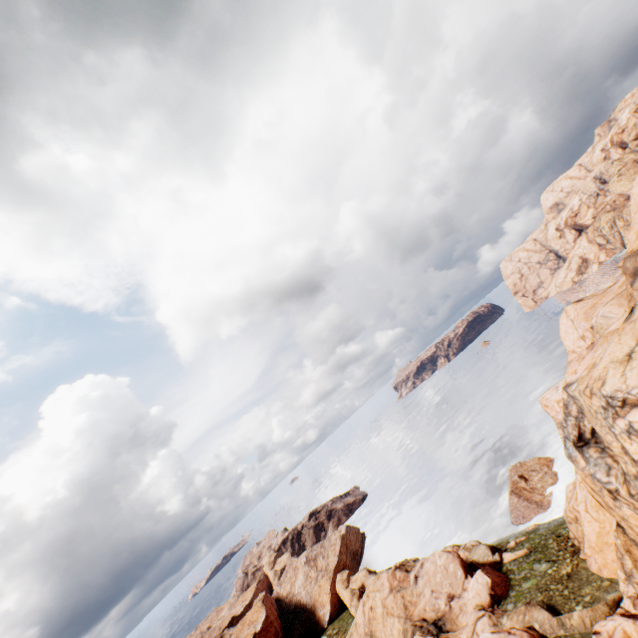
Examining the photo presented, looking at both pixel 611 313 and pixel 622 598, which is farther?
pixel 611 313

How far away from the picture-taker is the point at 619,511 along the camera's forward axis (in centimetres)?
1883

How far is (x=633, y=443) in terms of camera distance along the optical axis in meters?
15.7

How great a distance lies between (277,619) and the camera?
67.8 m

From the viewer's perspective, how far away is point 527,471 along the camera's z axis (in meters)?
55.9

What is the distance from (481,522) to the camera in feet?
182

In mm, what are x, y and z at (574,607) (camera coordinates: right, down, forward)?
(22118, 24964, 27594)

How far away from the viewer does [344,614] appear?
201ft

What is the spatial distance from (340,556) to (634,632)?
64.0 meters

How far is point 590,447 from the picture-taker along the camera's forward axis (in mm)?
20359

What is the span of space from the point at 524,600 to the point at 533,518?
18757mm

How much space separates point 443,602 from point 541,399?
2844 centimetres

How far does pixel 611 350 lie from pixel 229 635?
91071 mm

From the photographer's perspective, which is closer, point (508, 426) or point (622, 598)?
point (622, 598)

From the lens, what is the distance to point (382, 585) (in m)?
44.0

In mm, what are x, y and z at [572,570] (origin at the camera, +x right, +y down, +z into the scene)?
(25400, 25201, 31938)

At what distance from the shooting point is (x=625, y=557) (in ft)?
78.5

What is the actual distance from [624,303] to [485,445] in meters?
57.7

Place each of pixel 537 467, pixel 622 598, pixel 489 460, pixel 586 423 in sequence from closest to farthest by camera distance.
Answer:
pixel 586 423
pixel 622 598
pixel 537 467
pixel 489 460

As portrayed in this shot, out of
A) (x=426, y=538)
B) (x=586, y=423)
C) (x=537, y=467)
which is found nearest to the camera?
(x=586, y=423)

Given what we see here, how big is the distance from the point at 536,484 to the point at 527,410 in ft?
96.0

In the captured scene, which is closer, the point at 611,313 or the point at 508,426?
the point at 611,313

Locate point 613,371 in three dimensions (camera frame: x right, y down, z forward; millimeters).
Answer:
(15597, 2771, 16891)
